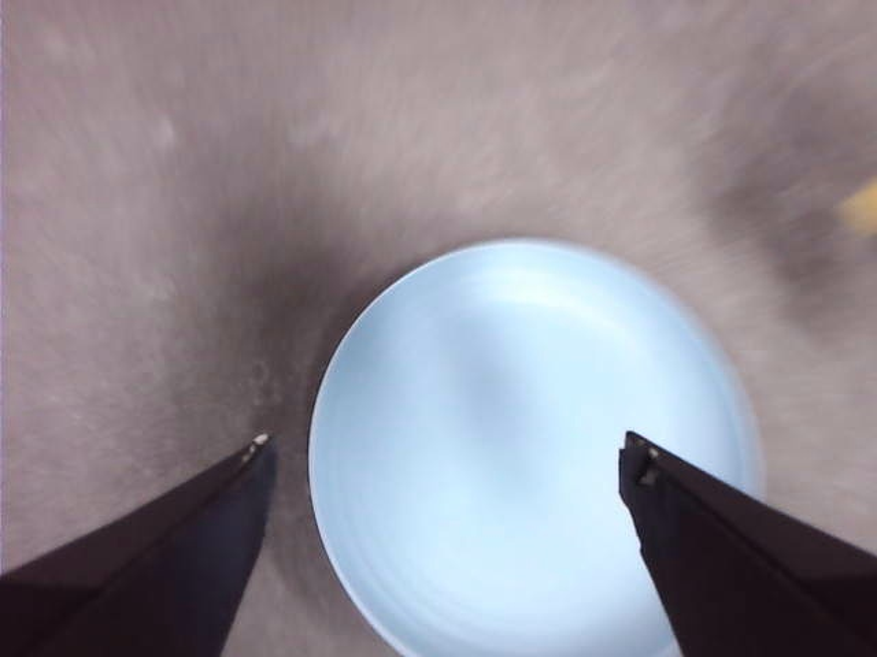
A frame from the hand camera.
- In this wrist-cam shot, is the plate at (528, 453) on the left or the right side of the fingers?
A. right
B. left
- A
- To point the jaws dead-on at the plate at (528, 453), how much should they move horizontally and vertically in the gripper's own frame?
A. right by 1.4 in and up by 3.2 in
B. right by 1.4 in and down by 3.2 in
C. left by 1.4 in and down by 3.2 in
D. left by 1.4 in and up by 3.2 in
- B
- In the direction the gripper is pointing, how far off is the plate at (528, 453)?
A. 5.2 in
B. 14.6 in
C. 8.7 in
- A
